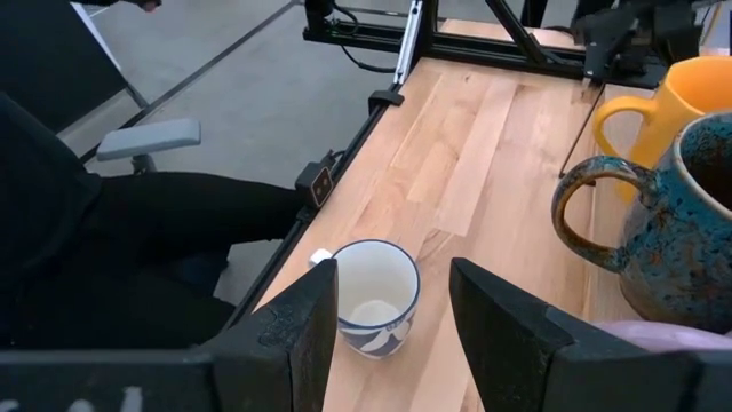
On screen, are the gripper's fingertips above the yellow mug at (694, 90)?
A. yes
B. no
B.

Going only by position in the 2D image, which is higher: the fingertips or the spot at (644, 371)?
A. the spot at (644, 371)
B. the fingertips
B.

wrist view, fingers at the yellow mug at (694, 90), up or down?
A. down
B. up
B.

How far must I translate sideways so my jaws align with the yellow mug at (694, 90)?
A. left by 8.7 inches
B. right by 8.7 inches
B.

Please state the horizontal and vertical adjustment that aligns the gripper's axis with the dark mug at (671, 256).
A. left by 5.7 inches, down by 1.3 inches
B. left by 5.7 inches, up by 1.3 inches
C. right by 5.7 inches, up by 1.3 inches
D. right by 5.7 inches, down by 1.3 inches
D.

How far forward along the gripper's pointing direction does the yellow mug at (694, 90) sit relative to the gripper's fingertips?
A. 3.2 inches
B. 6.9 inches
B.

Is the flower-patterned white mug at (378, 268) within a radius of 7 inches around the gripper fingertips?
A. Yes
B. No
B.

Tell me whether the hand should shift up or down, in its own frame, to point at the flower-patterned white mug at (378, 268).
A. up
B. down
B.

